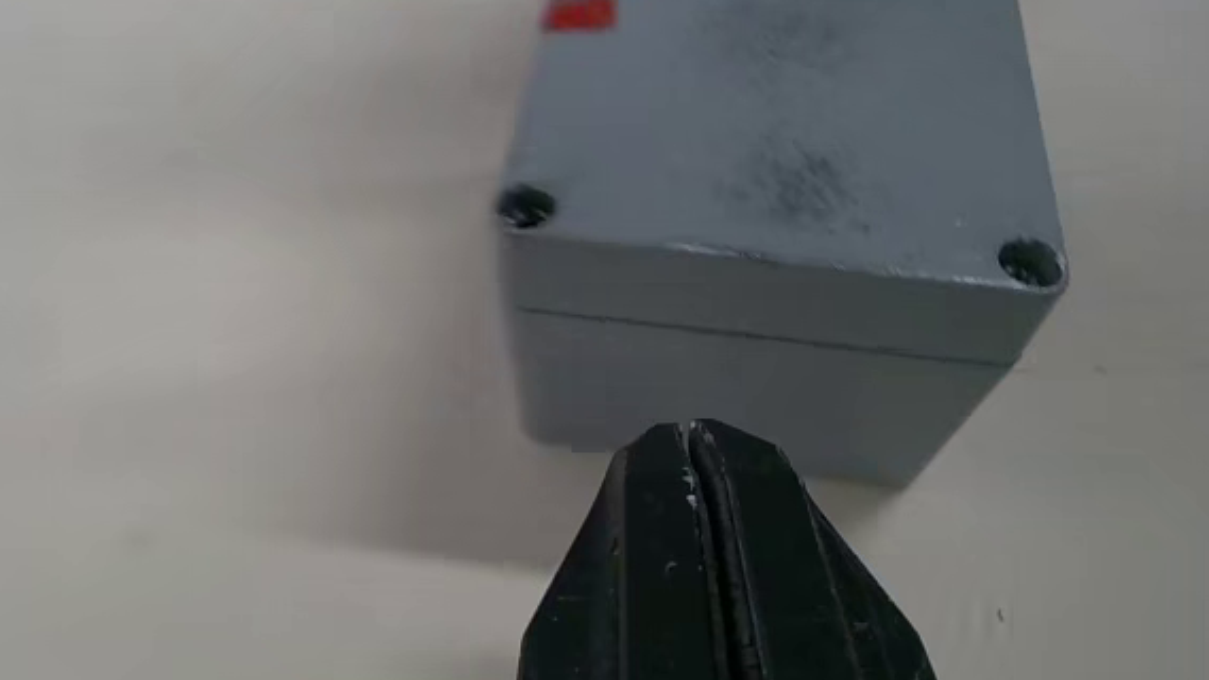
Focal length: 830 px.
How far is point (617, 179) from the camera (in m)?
0.104
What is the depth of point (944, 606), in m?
0.127
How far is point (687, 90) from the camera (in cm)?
11.3
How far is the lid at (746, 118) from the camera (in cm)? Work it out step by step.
Actual span ≈ 7.0 cm
Endpoints: (527, 93), (1044, 153)
Span in pixels = sqrt((1044 - 527)^2 + (153 - 93)^2) = 520 px
Depth = focal length * actual span / span in pixels = 830 * 7.0 / 520 = 11.2 cm
